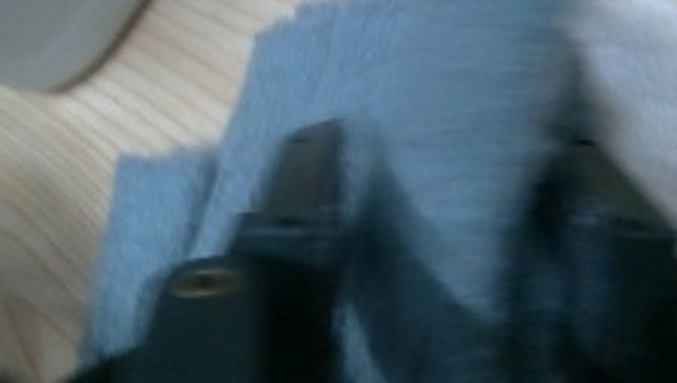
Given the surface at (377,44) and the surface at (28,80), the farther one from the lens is the surface at (28,80).
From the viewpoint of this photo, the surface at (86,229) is 0.17 meters away.
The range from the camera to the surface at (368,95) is 0.12 meters.
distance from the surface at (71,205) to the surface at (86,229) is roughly 0.01 meters
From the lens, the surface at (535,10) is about 0.11 meters away.
